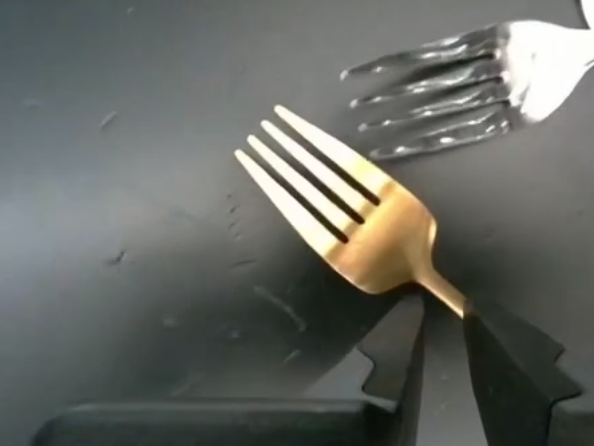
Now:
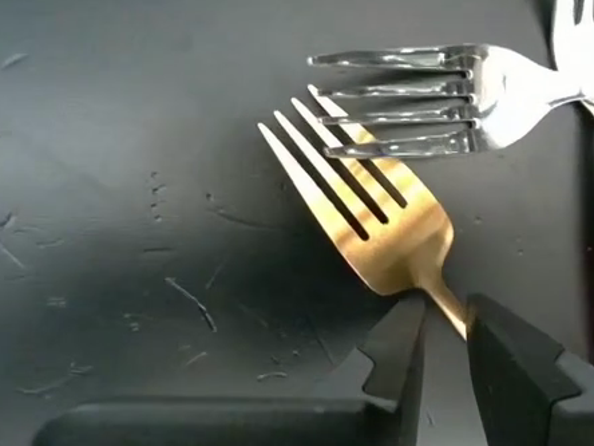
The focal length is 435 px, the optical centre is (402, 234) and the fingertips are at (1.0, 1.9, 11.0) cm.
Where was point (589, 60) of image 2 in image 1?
out of view
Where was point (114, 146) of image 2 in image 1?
[193, 178]
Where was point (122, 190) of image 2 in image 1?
[205, 216]
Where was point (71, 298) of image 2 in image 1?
[179, 315]
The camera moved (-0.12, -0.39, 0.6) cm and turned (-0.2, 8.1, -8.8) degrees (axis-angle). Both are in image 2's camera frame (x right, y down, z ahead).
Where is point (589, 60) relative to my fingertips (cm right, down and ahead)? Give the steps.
In image 1: out of view, so can't triangulate
Estimated depth ≈ 11.4 cm
Right of the camera = (x - centre x) × depth / focal length = (589 - 402) × 11.4 / 435 = 4.9 cm
Down from the camera = (y - centre y) × depth / focal length = (60 - 234) × 11.4 / 435 = -4.6 cm
From the fingertips = (right, down, depth) - fingertips = (4.9, -4.6, 11.4) - (1.0, 1.9, 11.0) = (3.9, -6.5, 0.4) cm
Between the fingers? no
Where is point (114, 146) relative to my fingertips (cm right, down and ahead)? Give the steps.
In image 1: (193, 178)
Lens distortion: small
Without the rotation = (193, 178) rotated by (0.2, -8.1, 8.8) degrees = (124, 133)
Parallax in y = 133 - 146 = -13 px
Pixels from centre = 133 - 234 = -101 px
Depth = (focal length × move down - pixels from centre × move ahead) / parallax = (435 × (-0.39) - (-101) × 0.6) / (-13) = (-169.65 - (-60.6)) / (-13) = -109.05 / (-13) = 8.4 cm
Right of the camera = (x - centre x) × depth / focal length = (114 - 402) × 8.4 / 435 = -5.6 cm
Down from the camera = (y - centre y) × depth / focal length = (146 - 234) × 8.4 / 435 = -1.7 cm
From the fingertips = (right, down, depth) - fingertips = (-5.6, -1.7, 8.4) - (1.0, 1.9, 11.0) = (-6.6, -3.6, -2.6) cm
Between the fingers? no
